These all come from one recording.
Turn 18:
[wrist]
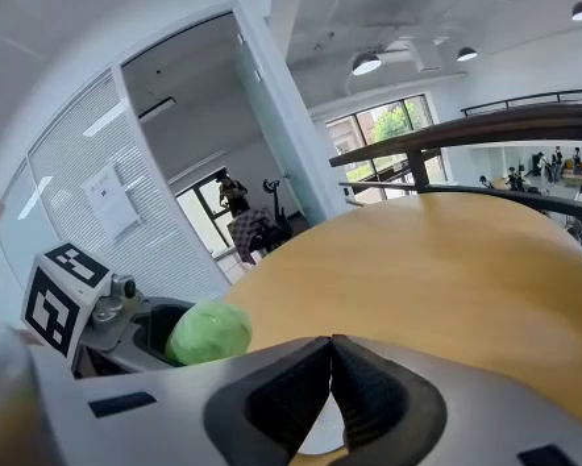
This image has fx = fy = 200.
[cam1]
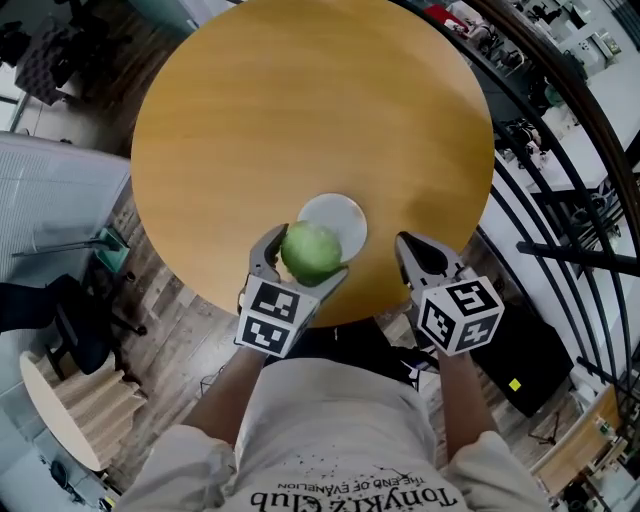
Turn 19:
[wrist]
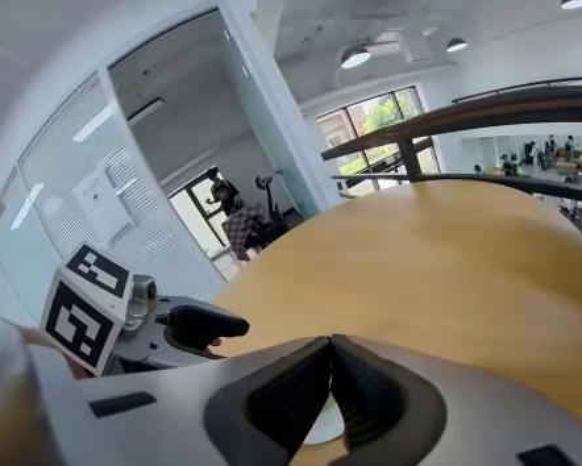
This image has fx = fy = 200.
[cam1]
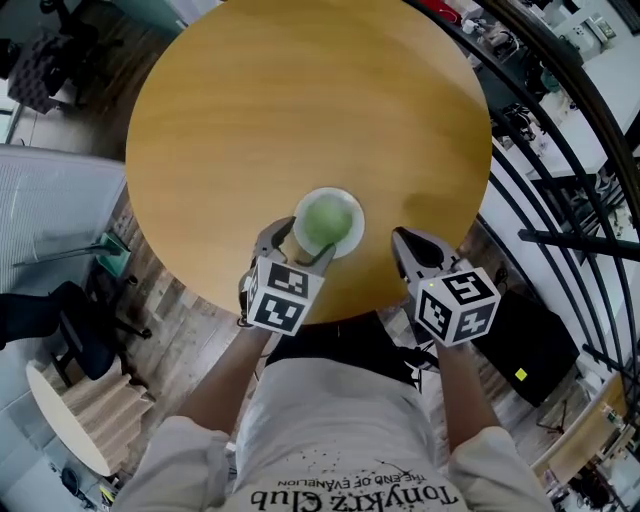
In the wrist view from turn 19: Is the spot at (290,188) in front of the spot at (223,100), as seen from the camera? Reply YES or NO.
YES

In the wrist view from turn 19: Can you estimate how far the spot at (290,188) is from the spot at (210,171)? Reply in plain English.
The estimated distance from the spot at (290,188) to the spot at (210,171) is 2441 millimeters.

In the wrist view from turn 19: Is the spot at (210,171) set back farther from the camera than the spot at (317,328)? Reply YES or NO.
YES

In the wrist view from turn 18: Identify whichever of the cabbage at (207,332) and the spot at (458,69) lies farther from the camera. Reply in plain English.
Of the cabbage at (207,332) and the spot at (458,69), the one farther from the camera is the spot at (458,69).

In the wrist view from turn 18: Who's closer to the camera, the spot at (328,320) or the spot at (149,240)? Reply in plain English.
Between the spot at (149,240) and the spot at (328,320), the nearer to the camera turns out to be the spot at (328,320).

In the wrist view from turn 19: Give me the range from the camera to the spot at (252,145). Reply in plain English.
From the lens, the spot at (252,145) is about 3931 millimeters away.

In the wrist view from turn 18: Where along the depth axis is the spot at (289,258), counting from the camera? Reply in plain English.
The camera's distance to the spot at (289,258) comes out to 745 millimeters.

